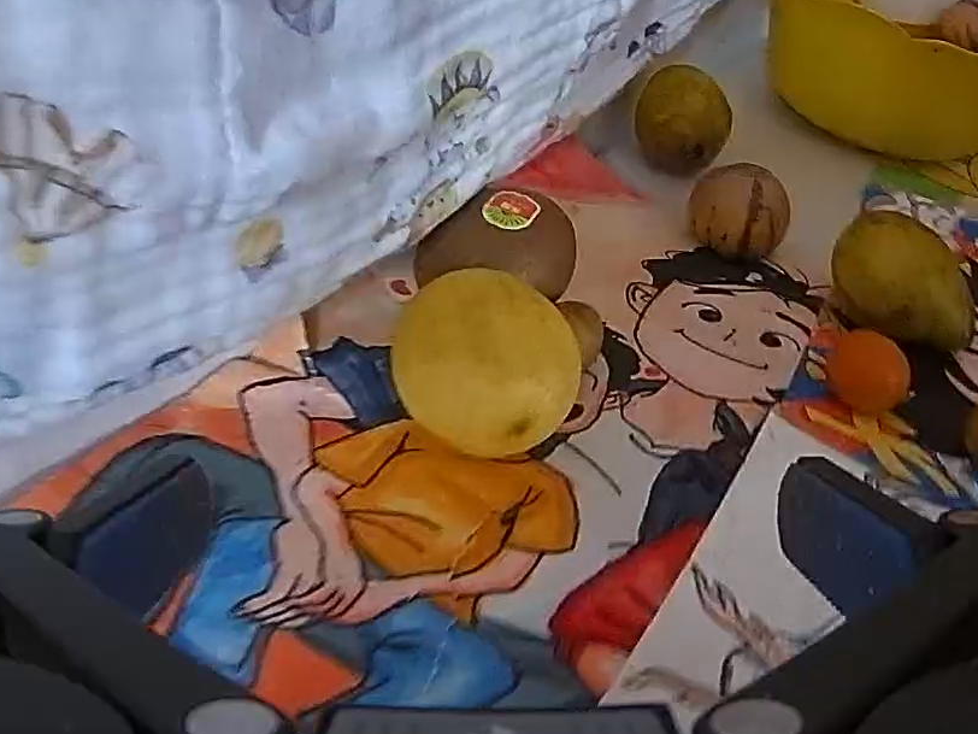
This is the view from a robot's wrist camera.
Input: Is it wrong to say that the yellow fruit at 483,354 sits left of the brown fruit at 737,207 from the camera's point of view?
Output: no
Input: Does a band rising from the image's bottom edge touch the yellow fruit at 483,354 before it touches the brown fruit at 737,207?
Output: yes
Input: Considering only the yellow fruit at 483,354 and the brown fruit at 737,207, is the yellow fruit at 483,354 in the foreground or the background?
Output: the foreground
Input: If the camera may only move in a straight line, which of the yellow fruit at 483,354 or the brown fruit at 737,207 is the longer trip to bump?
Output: the brown fruit
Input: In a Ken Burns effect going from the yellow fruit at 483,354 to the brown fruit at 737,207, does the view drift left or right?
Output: right
